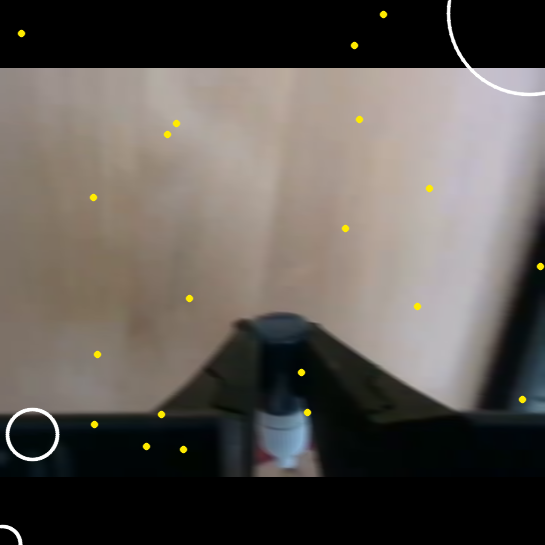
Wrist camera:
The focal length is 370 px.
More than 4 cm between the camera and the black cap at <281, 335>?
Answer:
yes
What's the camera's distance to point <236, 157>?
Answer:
about 11.3 cm
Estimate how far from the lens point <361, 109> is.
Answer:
about 13.1 cm
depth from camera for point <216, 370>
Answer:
about 7.3 cm
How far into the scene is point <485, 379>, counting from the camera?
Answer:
about 21.5 cm
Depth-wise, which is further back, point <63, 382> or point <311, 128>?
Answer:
point <311, 128>
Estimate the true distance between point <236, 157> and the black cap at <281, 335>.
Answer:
about 5.7 cm
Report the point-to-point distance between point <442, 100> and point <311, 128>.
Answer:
about 6.2 cm
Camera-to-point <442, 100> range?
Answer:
about 14.8 cm
